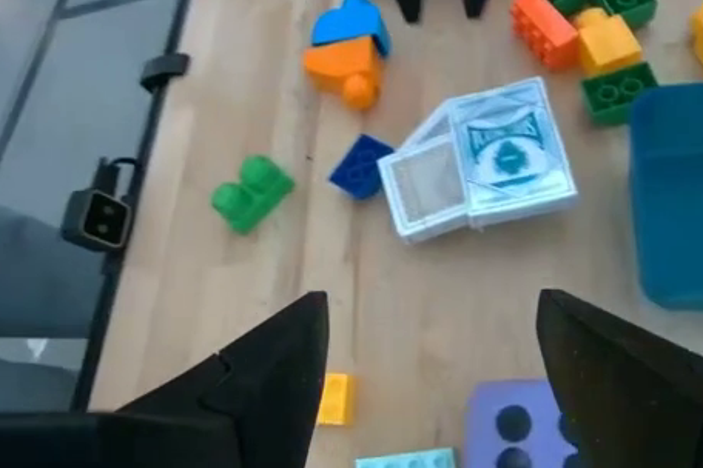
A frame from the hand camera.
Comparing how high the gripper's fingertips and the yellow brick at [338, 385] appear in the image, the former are higher.
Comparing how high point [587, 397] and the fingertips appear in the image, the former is lower.
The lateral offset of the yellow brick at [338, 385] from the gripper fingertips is 4 cm to the left.
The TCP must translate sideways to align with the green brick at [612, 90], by 15 cm to the right.
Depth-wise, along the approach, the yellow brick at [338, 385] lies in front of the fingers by 17 cm.
